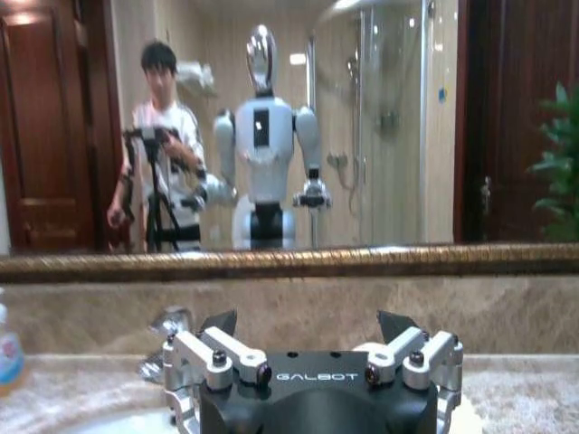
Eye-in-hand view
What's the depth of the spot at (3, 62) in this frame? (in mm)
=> Approximately 1974 millimetres.
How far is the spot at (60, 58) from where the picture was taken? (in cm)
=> 195.3 centimetres.
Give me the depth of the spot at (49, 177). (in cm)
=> 202.9 centimetres from the camera.
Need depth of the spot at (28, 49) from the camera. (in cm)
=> Around 195.8 centimetres.
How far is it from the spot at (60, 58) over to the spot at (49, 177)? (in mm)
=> About 610 millimetres, straight-line.
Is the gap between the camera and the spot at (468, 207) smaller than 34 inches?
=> No.
